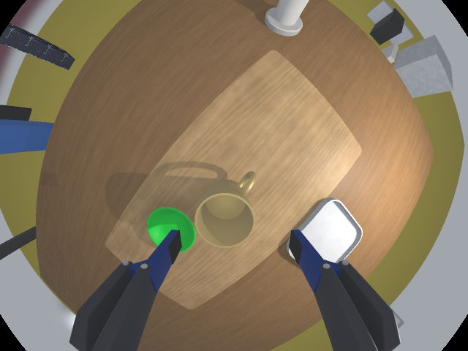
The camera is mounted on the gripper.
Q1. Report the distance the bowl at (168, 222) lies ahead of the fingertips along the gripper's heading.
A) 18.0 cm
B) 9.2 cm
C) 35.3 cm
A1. A) 18.0 cm

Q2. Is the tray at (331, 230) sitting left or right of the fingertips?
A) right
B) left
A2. A) right

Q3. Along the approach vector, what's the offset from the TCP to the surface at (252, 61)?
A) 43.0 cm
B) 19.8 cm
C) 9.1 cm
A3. B) 19.8 cm

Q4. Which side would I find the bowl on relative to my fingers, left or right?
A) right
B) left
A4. B) left

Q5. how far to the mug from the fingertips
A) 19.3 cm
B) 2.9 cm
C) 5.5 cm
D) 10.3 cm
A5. A) 19.3 cm

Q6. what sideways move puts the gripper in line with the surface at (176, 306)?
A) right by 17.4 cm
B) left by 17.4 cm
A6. B) left by 17.4 cm

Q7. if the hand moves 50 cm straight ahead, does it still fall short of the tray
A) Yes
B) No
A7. B) No

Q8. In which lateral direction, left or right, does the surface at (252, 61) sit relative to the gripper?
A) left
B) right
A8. B) right

